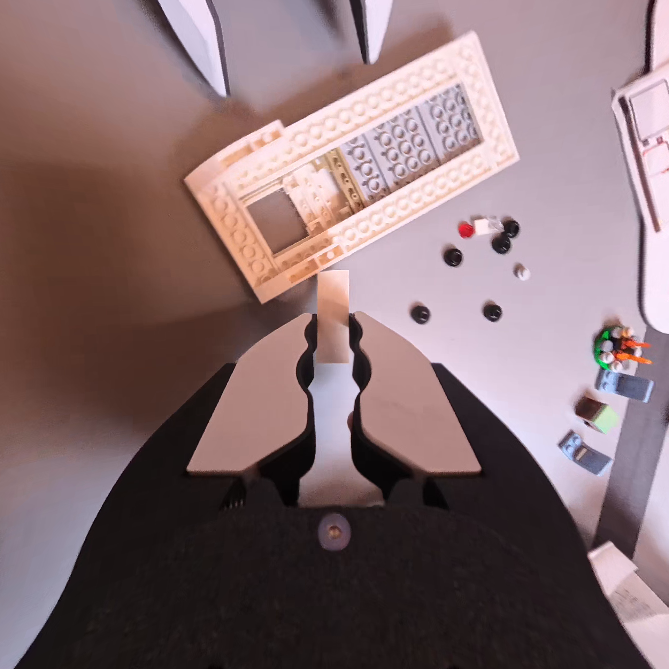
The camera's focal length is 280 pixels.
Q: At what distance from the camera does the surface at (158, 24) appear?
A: 12.7 centimeters
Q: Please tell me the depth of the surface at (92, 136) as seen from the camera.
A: 12.9 centimeters
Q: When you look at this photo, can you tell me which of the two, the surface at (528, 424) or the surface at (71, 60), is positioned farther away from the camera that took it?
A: the surface at (528, 424)
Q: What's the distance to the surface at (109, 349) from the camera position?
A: 14.2 centimeters
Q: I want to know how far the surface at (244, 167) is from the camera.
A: 13.5 centimeters
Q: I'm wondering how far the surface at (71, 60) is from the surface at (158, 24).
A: 4.1 centimeters
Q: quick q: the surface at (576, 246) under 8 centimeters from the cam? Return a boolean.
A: false
